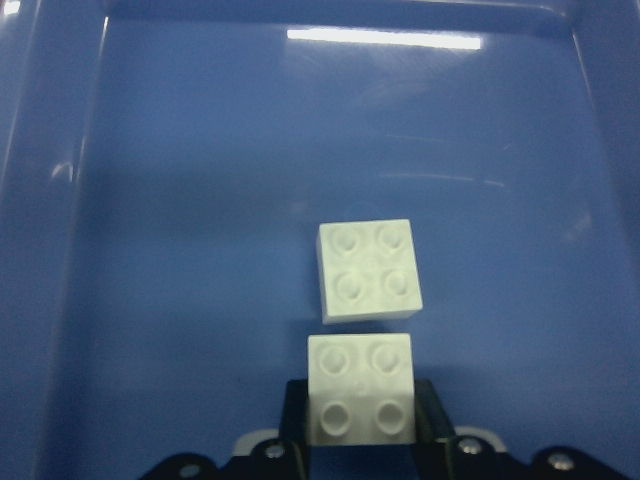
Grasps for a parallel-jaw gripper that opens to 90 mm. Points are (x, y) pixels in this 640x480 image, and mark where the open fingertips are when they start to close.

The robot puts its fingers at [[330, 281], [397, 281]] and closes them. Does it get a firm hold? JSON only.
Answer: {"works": false, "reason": "too_narrow"}

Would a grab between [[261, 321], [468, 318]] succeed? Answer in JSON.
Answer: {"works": true}

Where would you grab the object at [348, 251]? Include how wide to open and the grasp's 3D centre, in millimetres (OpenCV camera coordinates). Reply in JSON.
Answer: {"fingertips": [[288, 280], [436, 274]], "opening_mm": 55, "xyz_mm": [15, 13, 169]}

